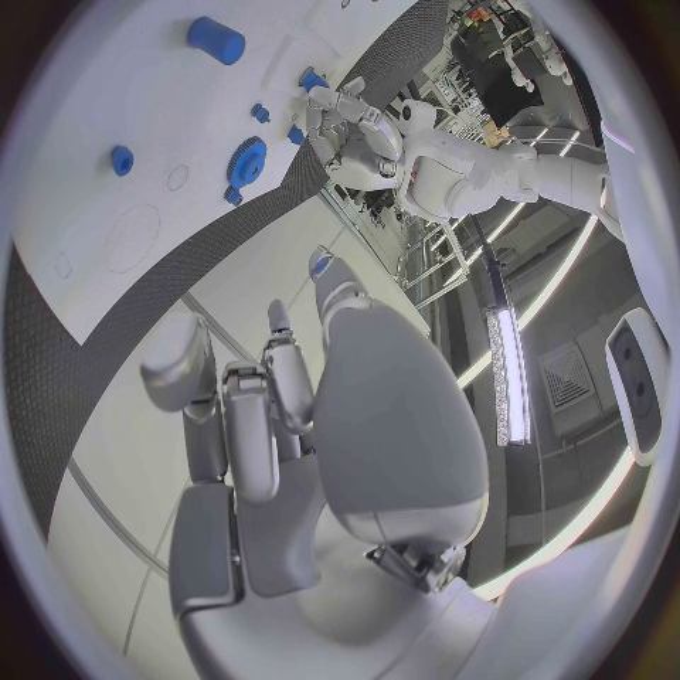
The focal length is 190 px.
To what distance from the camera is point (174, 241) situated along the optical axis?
0.609 feet

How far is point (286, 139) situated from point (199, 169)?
0.17 metres

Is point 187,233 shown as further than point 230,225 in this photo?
No

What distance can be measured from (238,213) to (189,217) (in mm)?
145

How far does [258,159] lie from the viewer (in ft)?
0.64

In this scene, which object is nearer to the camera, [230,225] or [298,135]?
[298,135]

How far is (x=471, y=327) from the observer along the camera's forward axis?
2430 mm

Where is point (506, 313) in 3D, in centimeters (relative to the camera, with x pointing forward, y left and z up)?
(51.5, -61.2, 7.8)

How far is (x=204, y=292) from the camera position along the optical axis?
852mm

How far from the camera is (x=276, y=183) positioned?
0.34m

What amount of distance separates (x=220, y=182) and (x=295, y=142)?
131 millimetres

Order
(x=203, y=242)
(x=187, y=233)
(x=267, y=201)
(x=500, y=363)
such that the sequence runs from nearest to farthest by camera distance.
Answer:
1. (x=187, y=233)
2. (x=203, y=242)
3. (x=267, y=201)
4. (x=500, y=363)

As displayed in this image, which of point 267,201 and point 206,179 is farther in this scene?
point 267,201

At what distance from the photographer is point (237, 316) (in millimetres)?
1000

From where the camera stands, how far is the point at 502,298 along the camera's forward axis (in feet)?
1.75

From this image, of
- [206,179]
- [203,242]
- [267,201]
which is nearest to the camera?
[206,179]

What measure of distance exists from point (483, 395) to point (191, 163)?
293.7 centimetres

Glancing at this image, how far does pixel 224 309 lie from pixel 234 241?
66.6 cm

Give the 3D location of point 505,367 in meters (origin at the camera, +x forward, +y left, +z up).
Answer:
(0.492, -0.576, -0.071)

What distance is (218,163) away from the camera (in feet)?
0.53

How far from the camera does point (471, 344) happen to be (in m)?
2.37

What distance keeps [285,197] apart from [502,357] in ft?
2.61

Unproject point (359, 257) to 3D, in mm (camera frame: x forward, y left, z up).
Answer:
(1345, -184, 493)
